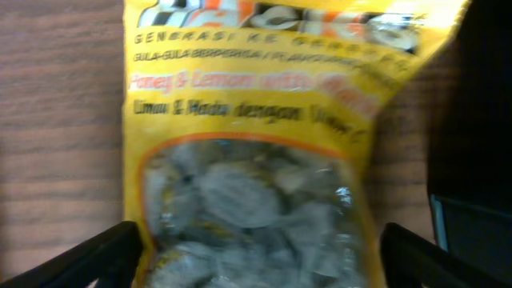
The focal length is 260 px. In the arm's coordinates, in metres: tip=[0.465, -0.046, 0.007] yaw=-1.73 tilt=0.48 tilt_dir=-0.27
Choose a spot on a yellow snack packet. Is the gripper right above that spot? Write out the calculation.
Yellow snack packet: at (264, 81)
Going straight down, the gripper lands at: (255, 236)
Gap right in the image ≈ 0.002 m
Gap up in the image ≈ 0.053 m
Image right, in the arm's axes = (cos(yaw), sin(yaw)) = (cos(-1.73), sin(-1.73)) = (-0.159, -0.987)
Image up, in the arm's axes = (-sin(yaw), cos(yaw)) = (0.987, -0.159)
Move = gap right * image right + gap up * image up = 0.002 * (-0.159, -0.987) + 0.053 * (0.987, -0.159) = (0.052, -0.010) m
Target = tip + move = (0.465, -0.046) + (0.052, -0.010) = (0.517, -0.056) m
Distance to move = sqrt(0.052^2 + (-0.010)^2) = 0.053 m
Lined up (within 0.02 m)? 0.053 >= 0.02, so no
